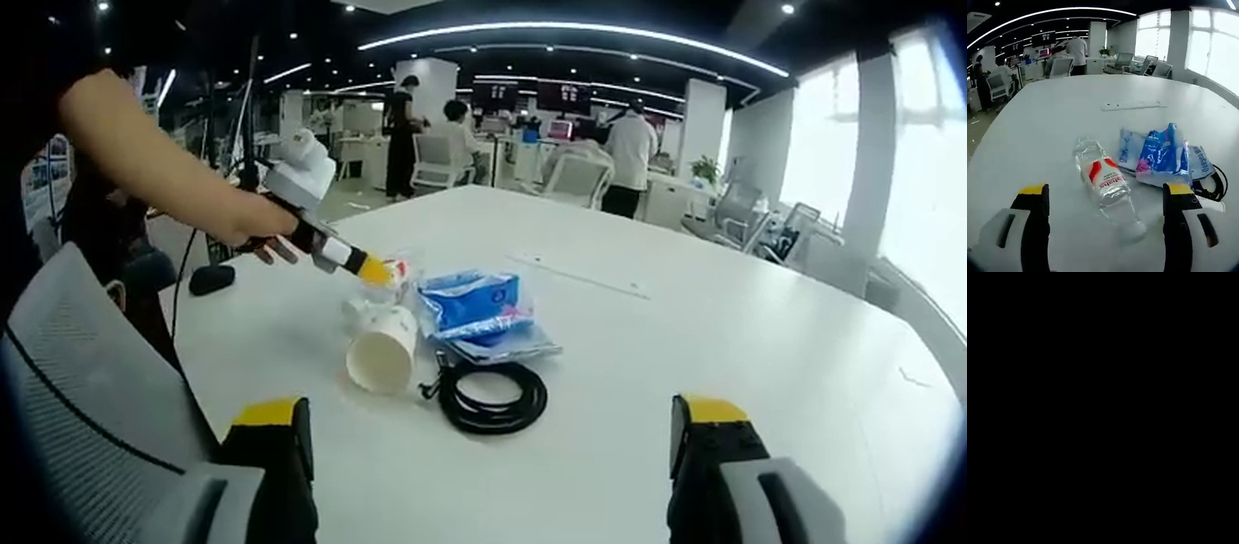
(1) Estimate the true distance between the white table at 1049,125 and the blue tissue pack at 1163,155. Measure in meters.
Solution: approx 0.291m
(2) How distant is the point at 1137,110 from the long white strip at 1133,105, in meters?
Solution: Straight line: 0.041m.
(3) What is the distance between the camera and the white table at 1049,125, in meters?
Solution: 0.312m, roughly.
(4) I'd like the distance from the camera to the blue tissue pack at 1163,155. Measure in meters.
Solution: The depth is 0.177m.
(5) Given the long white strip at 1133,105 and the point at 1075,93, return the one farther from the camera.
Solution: My answer is the point at 1075,93.
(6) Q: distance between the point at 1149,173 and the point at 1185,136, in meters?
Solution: Around 0.225m.
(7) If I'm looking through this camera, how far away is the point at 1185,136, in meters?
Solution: Its depth is about 0.294m.
